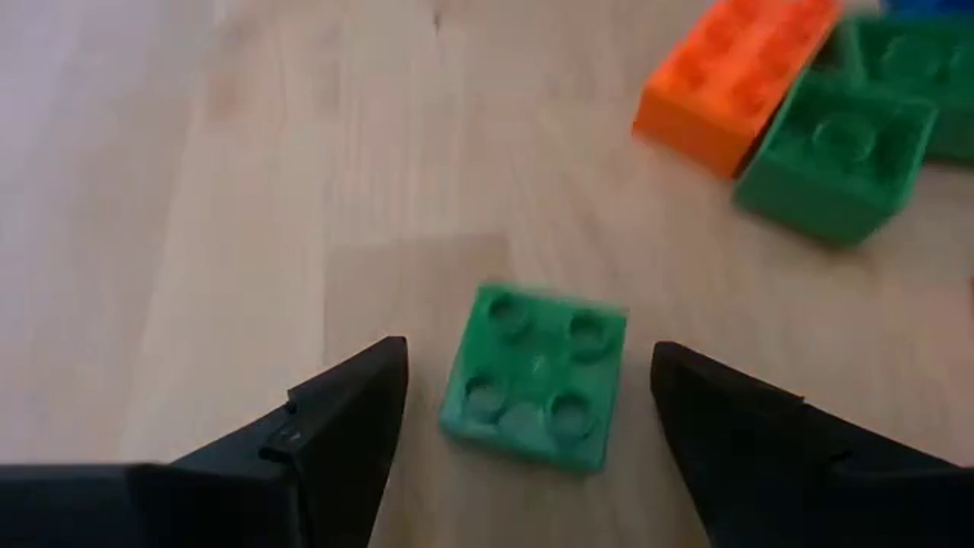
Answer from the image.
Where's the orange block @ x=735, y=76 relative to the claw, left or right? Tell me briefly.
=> The orange block @ x=735, y=76 lies to the gripper's right.
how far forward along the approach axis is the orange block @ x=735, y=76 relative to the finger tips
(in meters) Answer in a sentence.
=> For the fingertips to be even with the orange block @ x=735, y=76, the arm must advance 0.040 m.
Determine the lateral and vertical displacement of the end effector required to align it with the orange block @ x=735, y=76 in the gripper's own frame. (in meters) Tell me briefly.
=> You'd move 0.053 m to the right and 0.061 m up.
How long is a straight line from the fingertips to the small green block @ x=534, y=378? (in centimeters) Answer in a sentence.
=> From the fingertips, the distance to the small green block @ x=534, y=378 comes to 0.9 cm.
